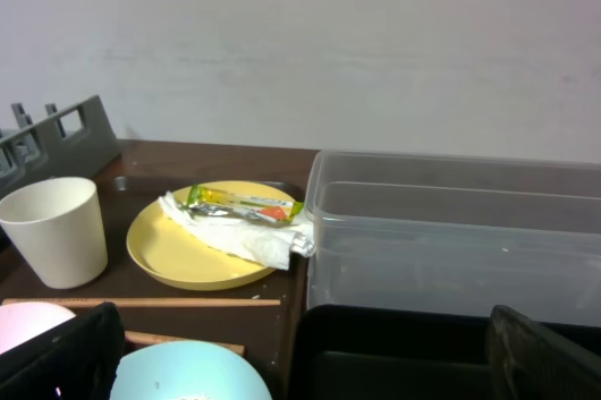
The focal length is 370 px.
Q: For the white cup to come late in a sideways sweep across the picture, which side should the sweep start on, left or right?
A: right
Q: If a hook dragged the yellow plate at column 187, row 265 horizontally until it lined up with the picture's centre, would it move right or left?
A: right
